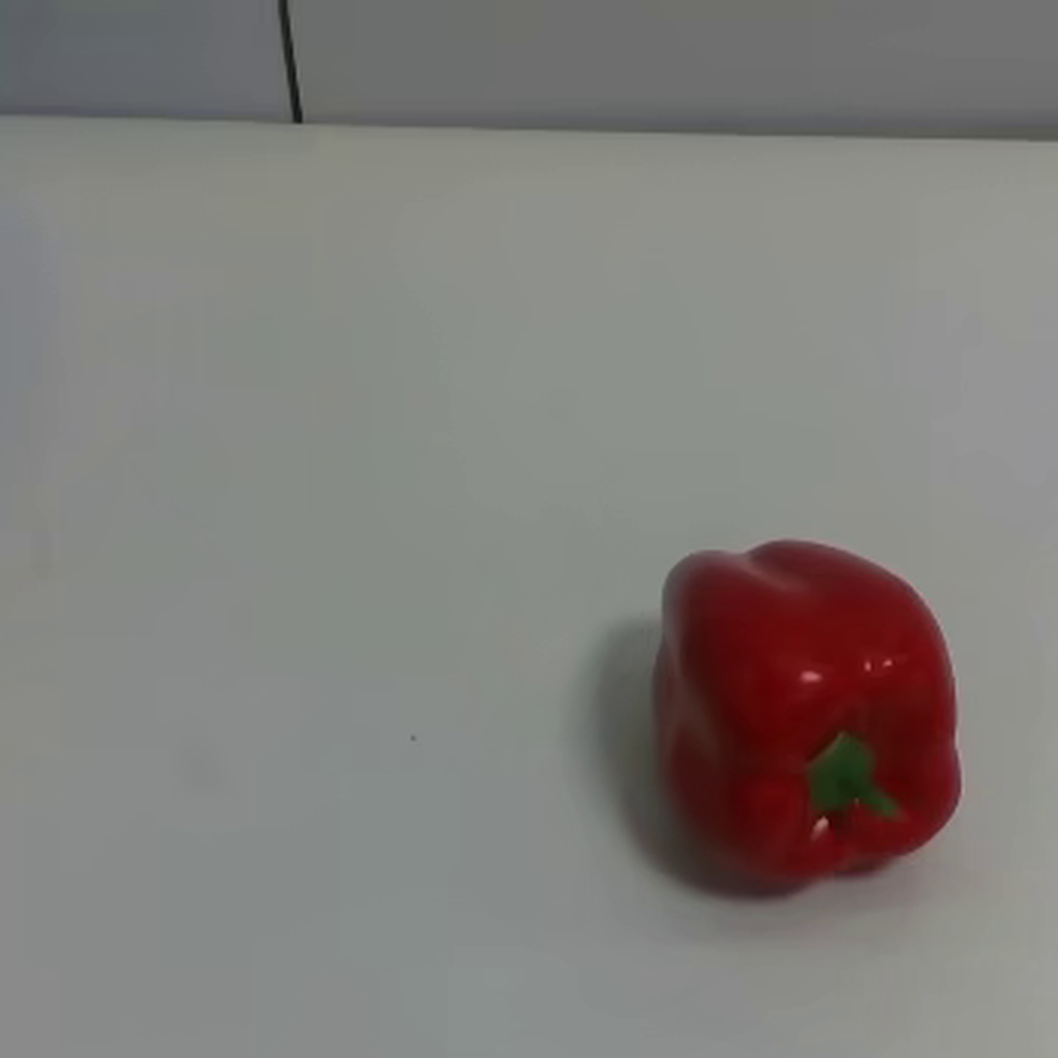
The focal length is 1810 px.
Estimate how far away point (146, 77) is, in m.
0.63
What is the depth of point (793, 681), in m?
0.42
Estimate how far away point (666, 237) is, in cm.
61.9
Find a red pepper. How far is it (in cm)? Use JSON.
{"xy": [805, 696], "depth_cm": 41.9}
